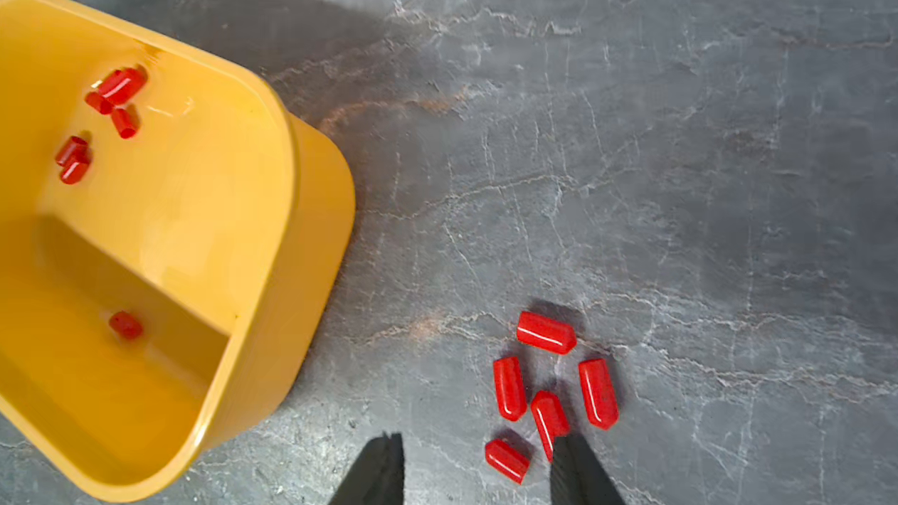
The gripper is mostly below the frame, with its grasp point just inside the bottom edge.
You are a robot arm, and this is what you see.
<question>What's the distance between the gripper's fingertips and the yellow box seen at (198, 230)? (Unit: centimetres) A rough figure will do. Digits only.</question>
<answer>23</answer>
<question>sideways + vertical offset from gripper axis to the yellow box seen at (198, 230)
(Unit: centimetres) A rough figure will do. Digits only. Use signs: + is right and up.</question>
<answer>-16, -4</answer>
